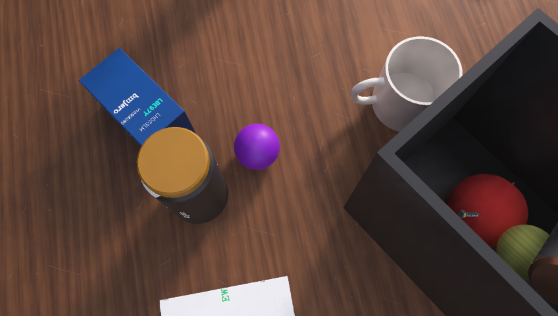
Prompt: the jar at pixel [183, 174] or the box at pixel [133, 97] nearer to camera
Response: the jar

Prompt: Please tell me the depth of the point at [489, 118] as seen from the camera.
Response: 546 mm

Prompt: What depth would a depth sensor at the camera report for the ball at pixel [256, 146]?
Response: 542 mm

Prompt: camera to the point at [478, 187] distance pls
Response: 502 mm

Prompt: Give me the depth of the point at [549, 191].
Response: 549 mm

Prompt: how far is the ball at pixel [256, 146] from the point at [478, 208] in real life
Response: 253 mm

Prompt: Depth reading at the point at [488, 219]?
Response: 488 mm

